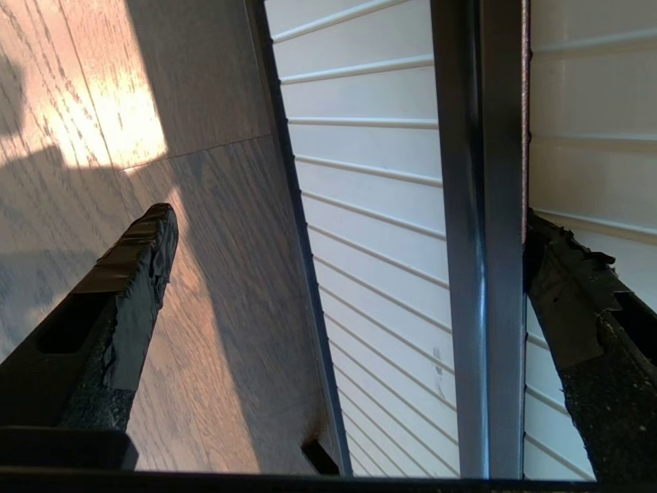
Relative to the camera, pixel <410, 181> sits at a depth of 17.0 cm.
Relative to the camera, the wooden floor @ <0, 172> sits at a depth of 27.3 cm.
Relative to the camera, the cabinet drawer @ <370, 205> sits at a depth of 20.1 cm.
Relative to the camera, pixel <251, 96> sits at a depth of 34.6 cm.
Relative to the camera, pixel <338, 38> sits at a depth of 18.1 cm.
